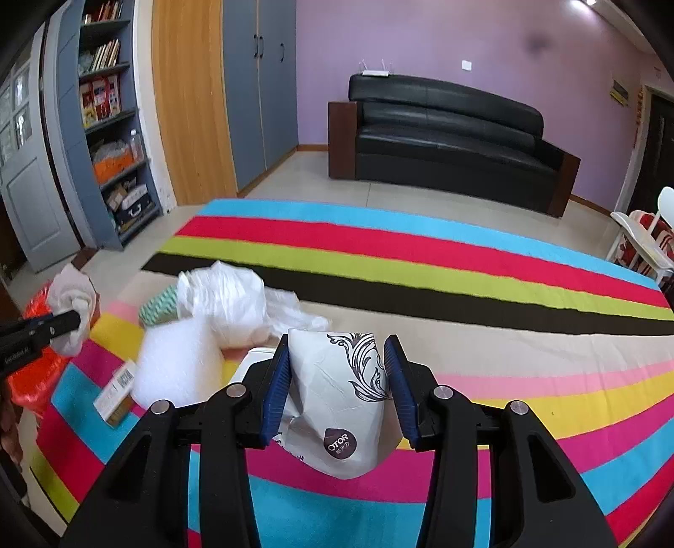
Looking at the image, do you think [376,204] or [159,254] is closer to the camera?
[159,254]

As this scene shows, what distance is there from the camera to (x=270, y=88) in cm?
143.1

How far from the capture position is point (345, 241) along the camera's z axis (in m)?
0.344

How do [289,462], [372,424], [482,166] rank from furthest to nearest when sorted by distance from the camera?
[482,166] → [289,462] → [372,424]

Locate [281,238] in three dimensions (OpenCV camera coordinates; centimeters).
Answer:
(-7.6, -4.9, 35.0)

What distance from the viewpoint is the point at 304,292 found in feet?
0.900

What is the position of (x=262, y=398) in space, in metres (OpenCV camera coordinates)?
(-0.024, 0.039, 0.073)

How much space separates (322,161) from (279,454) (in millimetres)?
2123

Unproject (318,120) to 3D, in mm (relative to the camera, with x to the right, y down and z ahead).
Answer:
(-173, -1402, 2078)

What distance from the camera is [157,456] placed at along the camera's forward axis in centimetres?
4.1

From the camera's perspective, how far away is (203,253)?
324mm

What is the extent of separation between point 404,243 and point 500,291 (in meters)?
0.144

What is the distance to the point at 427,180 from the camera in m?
1.533

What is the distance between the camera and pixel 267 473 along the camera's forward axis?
0.138m

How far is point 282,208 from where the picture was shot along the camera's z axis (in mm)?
414

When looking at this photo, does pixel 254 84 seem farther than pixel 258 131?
No

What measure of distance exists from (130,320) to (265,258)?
0.191 metres

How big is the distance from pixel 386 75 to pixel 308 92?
71.5cm

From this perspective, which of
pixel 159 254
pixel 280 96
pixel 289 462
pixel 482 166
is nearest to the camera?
pixel 289 462

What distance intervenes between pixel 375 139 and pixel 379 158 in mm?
130

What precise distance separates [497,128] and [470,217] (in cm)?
98.7

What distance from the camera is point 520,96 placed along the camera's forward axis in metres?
1.463

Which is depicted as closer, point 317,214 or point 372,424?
point 372,424
